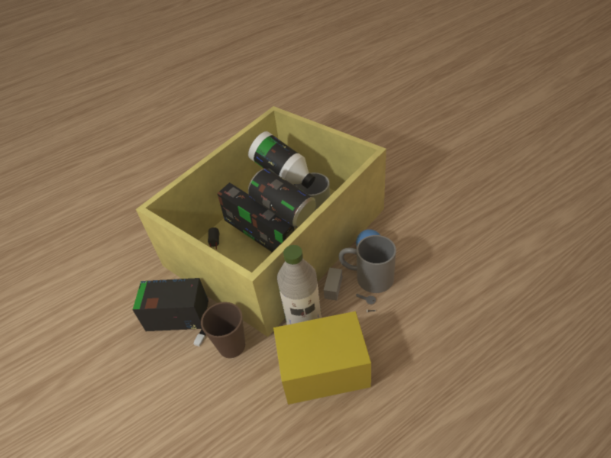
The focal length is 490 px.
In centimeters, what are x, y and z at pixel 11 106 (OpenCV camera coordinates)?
(-94.1, -39.2, 156.4)

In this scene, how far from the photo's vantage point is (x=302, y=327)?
811 millimetres

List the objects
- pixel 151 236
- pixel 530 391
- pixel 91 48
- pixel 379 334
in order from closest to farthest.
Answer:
pixel 530 391
pixel 379 334
pixel 151 236
pixel 91 48

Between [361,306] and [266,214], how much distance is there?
0.831 ft

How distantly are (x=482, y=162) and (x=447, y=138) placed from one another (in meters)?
0.119

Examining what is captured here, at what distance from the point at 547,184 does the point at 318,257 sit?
57.3 centimetres

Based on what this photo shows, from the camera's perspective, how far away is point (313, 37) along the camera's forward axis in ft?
5.599

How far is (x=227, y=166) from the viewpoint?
3.476 ft

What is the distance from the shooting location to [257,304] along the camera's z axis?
83.0 centimetres

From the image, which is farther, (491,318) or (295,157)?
(295,157)

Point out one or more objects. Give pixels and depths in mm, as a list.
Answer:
- block (333, 284): 937 mm
- bottle (298, 287): 787 mm
- can (281, 197): 901 mm
- cup (223, 324): 887 mm

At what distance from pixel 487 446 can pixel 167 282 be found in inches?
23.89

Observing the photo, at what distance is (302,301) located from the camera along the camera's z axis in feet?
2.658

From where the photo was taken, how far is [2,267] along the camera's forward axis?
1.083m

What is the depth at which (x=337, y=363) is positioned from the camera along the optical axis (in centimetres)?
76.1

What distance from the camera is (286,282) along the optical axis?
2.587 ft

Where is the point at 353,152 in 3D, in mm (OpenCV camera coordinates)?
(100, -161, 1028)

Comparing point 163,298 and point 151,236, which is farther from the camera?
point 151,236
